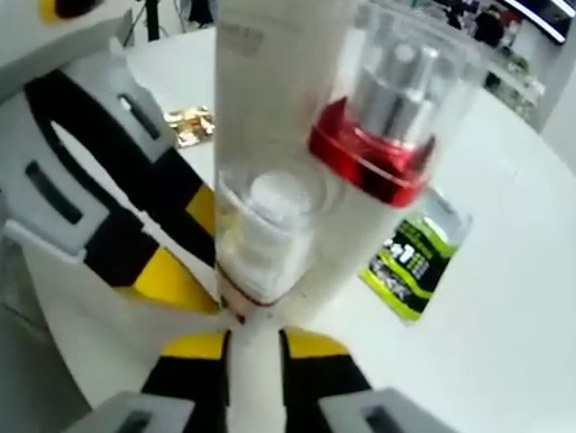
proximity winner point x=107, y=92 vs point x=56, y=186 - point x=56, y=186
viewer distance to point x=480, y=100 - 58.4cm
distance camera to point x=263, y=85 - 8.3cm
